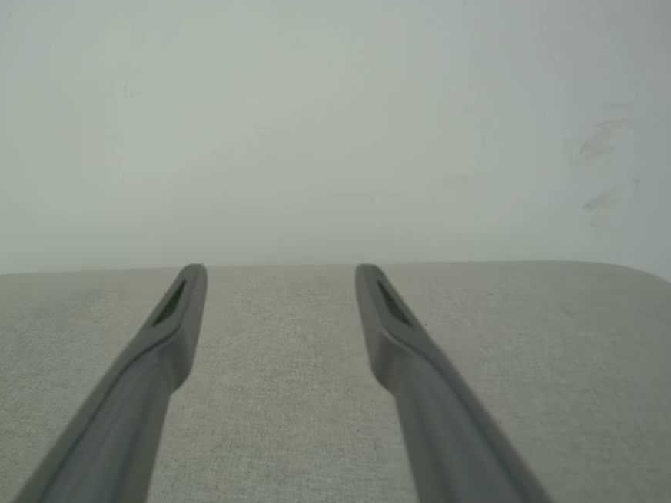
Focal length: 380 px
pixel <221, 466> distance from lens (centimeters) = 22.9
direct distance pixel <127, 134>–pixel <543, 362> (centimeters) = 68.7
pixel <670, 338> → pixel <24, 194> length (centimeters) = 100.1
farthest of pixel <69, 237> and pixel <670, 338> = pixel <69, 237>
